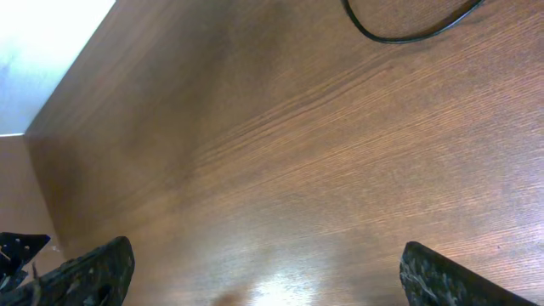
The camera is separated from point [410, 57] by 327 mm.
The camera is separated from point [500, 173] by 298 mm.
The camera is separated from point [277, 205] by 454 mm.
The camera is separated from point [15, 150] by 957 mm.
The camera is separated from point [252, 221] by 486 mm.
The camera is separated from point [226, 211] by 515 mm.
